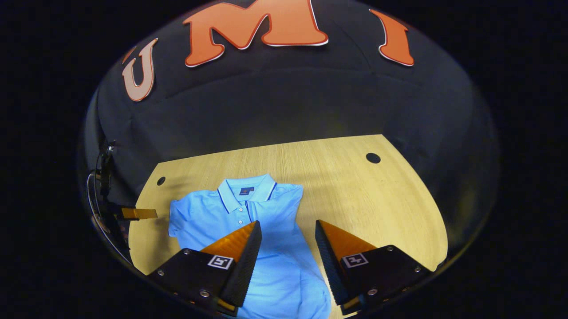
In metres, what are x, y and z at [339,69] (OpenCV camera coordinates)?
(0.139, -0.269, 0.265)

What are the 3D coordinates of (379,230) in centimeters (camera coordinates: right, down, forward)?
(21.0, 16.7, 22.8)

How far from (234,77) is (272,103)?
0.447 feet

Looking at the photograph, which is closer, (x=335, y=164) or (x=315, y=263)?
(x=315, y=263)

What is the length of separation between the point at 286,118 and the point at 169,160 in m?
0.596

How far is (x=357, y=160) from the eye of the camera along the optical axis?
1.349ft

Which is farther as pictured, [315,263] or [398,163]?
[398,163]

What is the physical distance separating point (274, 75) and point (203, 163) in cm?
43.6

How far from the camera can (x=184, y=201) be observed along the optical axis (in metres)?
0.339

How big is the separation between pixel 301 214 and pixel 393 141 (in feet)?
1.769

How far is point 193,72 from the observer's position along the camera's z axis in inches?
9.17

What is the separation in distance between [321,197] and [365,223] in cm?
13.2

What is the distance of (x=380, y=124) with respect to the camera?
1.437 feet

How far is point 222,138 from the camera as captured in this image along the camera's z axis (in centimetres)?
46.7

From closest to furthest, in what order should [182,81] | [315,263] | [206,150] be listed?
[315,263], [182,81], [206,150]

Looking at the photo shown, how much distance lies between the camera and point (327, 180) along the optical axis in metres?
0.371

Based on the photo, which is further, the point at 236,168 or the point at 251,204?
the point at 236,168

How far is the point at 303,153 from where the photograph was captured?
1.544ft

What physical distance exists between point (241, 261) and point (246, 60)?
1.282ft

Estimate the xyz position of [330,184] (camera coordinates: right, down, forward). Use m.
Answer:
(0.121, 0.062, 0.358)

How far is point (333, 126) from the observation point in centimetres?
45.2

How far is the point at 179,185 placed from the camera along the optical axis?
1.331 ft

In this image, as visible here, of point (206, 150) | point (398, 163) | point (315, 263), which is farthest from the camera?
point (206, 150)
